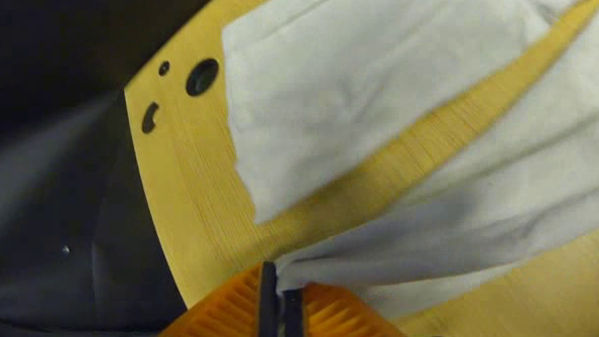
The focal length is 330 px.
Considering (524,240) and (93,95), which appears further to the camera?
(93,95)

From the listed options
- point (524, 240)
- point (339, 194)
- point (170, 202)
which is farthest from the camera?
point (170, 202)

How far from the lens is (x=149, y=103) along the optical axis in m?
0.407

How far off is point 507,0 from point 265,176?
277mm

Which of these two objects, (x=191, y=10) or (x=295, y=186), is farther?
(x=191, y=10)

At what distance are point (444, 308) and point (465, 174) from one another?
102mm

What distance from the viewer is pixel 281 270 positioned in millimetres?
140

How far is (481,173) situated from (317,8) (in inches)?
9.59

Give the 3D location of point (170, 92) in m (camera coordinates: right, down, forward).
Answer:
(-0.169, -0.110, 0.388)

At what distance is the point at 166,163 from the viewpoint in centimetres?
35.4

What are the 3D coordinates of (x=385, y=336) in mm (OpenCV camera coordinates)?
(28, 64, 90)

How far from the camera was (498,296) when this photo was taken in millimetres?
166

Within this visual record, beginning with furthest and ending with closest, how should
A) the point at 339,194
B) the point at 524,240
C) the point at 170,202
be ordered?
the point at 170,202 > the point at 339,194 > the point at 524,240

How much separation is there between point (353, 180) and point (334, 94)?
0.278 feet

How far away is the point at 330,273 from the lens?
14.1 cm

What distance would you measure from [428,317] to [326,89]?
22.0 centimetres

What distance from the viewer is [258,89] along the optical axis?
11.95 inches

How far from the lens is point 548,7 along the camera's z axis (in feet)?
0.577

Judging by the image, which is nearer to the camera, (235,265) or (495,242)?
(495,242)

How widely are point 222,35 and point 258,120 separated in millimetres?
156

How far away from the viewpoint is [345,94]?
0.258m

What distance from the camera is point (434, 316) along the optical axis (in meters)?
0.180

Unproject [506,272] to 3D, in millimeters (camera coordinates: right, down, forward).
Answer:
(132, 82, 167)
